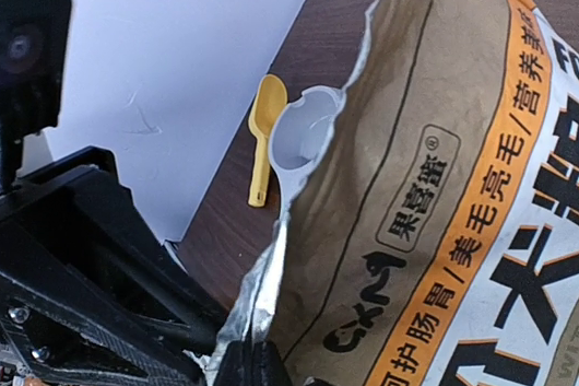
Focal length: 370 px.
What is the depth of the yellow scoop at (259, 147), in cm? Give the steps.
Real size ≈ 22.7 cm
Endpoints: (248, 202), (275, 75)
Size in the image = √((275 − 248)² + (202 − 75)²) = 130 px
Depth = focal length × real size ÷ size in the image = 370 × 22.7 ÷ 130 = 64.6 cm
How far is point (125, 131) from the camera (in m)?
0.718
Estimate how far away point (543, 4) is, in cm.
31.2
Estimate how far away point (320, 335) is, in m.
0.108
